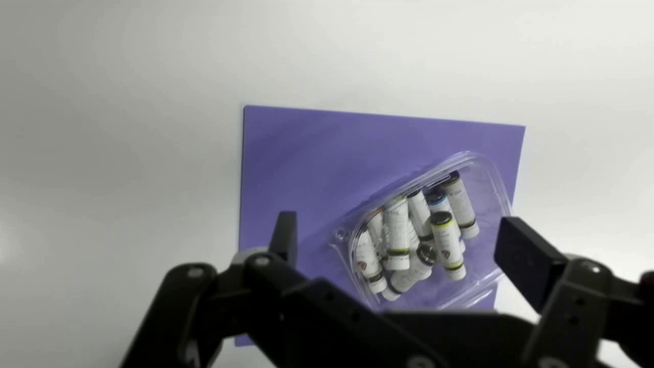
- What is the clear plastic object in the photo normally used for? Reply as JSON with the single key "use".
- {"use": "holding or storing items"}
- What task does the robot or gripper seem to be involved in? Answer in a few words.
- Handling small tubes in a container
- distance camera the white table seen at <127, 133>
Report lengths in cm. Roughly is fine.
- 34cm
- What's nearer the camera in this picture, the purple sheet seen at <306, 163> or point <178, 291>?
- point <178, 291>
- How far do you reckon the white table seen at <127, 133> is from the purple sheet seen at <306, 163>, in cm? Roughly is fine.
- 17cm
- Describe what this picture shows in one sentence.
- A dark gripper is seen above a clear plastic container holding several small white tubes with dark ends, resting on a purple sheet on a white surface.
